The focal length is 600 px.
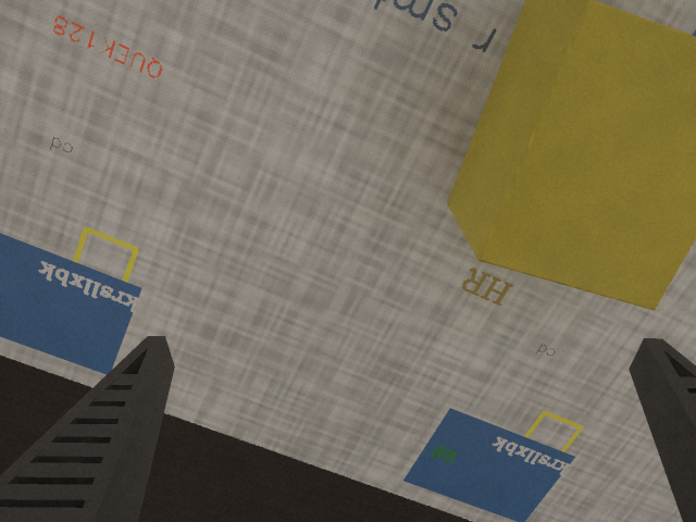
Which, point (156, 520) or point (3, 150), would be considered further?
point (156, 520)

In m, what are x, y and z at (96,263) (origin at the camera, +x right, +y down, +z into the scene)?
(-0.100, 0.001, 0.238)

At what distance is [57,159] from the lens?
0.222 m

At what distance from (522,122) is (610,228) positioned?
0.040 meters

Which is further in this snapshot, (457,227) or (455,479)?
(455,479)

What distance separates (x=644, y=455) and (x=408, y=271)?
0.150m

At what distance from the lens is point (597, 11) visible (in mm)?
151

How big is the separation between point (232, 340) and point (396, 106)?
0.118 metres

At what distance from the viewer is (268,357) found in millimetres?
257

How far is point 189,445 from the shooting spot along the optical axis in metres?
0.714

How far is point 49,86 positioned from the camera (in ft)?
0.693

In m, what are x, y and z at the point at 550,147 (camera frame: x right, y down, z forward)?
(0.056, -0.031, 0.165)

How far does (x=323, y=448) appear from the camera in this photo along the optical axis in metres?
0.277

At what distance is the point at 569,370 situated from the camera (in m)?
0.262

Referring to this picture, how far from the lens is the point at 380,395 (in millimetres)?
266

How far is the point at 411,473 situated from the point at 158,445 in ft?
1.614

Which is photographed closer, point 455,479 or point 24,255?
point 24,255
